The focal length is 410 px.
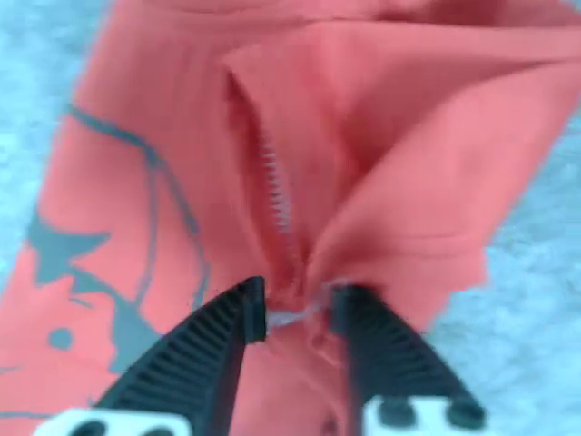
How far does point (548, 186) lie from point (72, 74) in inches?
6.44

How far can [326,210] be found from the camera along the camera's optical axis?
0.13 meters

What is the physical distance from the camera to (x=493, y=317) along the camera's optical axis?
145mm

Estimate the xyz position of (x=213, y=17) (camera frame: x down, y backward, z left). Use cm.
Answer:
(-6.1, -12.5, 2.3)

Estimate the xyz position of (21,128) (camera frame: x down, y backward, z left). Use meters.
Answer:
(-0.032, -0.147, 0.096)

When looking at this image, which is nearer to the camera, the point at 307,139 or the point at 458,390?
the point at 458,390

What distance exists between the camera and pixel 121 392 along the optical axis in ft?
0.27

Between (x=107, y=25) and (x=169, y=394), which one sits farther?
(x=107, y=25)

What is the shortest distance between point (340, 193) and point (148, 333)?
84 millimetres

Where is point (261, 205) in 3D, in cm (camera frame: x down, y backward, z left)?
(-0.4, -13.4, 0.9)

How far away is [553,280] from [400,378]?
86 mm

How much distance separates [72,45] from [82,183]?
47 mm

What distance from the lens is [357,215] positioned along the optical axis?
0.12 meters

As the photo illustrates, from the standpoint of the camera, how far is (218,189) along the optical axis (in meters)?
0.14

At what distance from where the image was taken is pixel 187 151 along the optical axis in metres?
0.14

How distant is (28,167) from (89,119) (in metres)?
0.04

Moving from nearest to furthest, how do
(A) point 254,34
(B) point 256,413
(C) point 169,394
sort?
1. (C) point 169,394
2. (A) point 254,34
3. (B) point 256,413

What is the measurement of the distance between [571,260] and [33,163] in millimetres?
191

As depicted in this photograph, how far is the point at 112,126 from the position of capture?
0.14 metres

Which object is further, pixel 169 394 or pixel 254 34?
pixel 254 34

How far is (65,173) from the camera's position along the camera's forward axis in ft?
0.46

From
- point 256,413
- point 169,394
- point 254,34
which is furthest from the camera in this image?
point 256,413

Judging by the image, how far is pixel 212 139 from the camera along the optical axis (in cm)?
13.2
